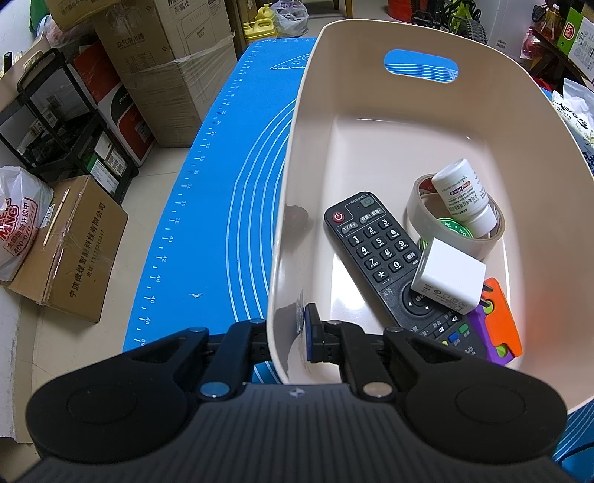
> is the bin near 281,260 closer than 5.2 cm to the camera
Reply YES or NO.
NO.
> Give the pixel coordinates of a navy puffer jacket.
I don't see the navy puffer jacket anywhere in the frame.
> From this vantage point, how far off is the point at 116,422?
4.1 cm.
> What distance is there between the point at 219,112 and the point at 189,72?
53.3 cm.
